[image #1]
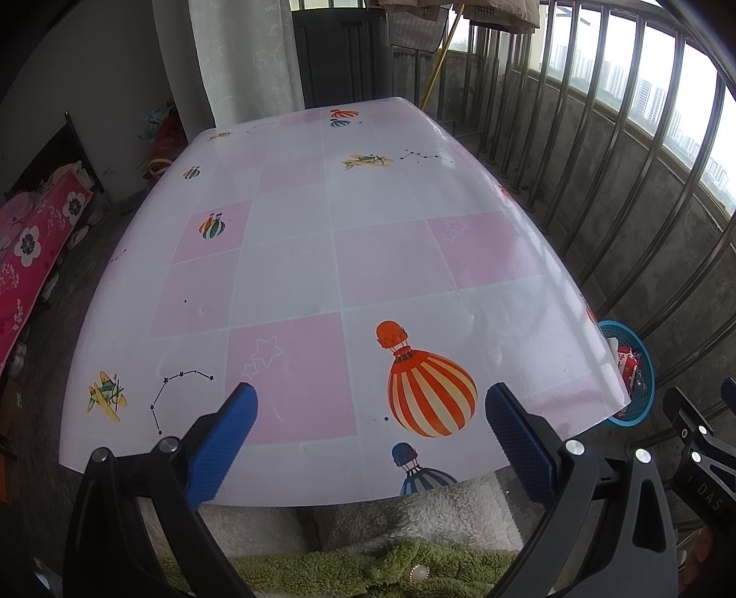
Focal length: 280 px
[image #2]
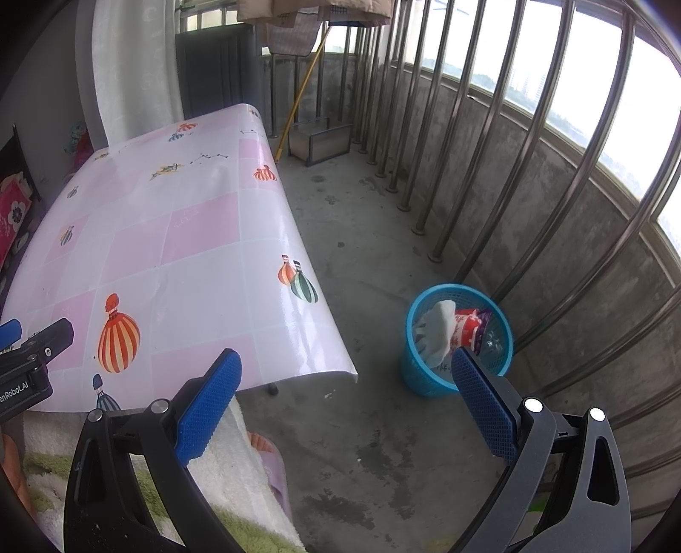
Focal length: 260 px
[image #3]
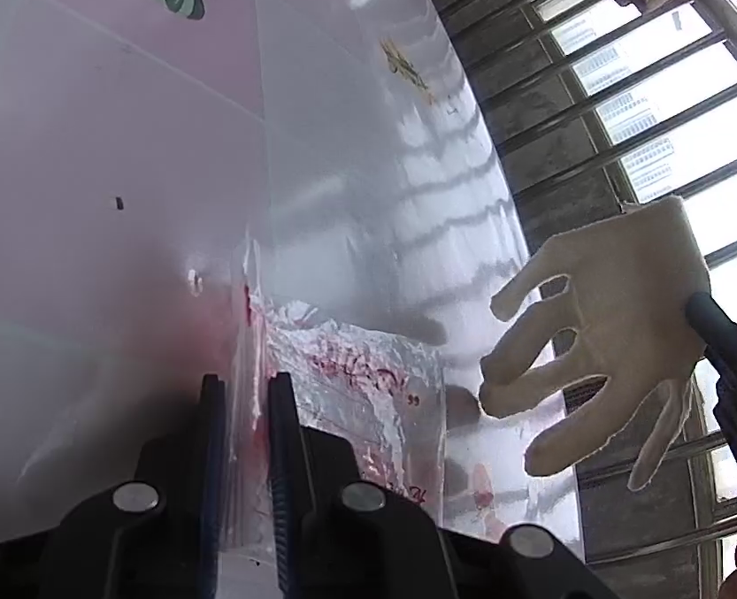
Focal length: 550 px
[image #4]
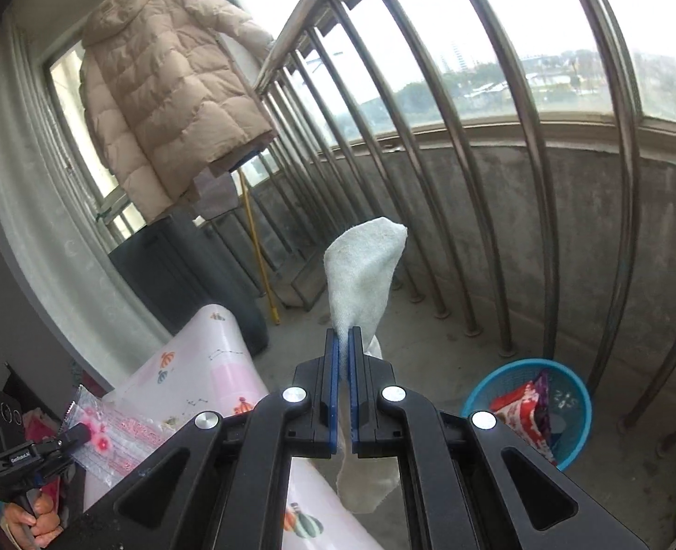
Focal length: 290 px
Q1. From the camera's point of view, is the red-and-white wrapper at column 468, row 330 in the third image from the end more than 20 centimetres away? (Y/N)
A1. Y.

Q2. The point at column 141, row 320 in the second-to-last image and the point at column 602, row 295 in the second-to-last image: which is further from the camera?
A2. The point at column 602, row 295 in the second-to-last image, by depth.

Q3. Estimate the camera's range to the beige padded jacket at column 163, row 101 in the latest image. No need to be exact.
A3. Estimated at 62 centimetres.

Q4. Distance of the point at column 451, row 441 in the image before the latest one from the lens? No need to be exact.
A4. The point at column 451, row 441 in the image before the latest one sits about 22 centimetres away.

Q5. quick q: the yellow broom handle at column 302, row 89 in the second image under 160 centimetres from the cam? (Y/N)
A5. Y.

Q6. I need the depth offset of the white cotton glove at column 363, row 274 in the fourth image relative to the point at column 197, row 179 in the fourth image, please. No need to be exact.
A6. Approximately -75 centimetres.

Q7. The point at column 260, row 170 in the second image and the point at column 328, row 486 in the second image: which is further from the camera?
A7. The farther one is the point at column 328, row 486 in the second image.

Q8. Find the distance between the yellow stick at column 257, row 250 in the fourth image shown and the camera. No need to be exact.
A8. Around 139 centimetres.

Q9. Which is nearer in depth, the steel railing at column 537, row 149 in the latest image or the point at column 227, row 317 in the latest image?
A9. The steel railing at column 537, row 149 in the latest image.

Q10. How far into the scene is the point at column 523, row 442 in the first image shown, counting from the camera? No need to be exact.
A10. 7 centimetres.

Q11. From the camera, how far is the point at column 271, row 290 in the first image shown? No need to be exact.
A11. Roughly 23 centimetres from the viewpoint.

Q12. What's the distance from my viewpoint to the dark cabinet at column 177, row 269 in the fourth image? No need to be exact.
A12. That's 102 centimetres.

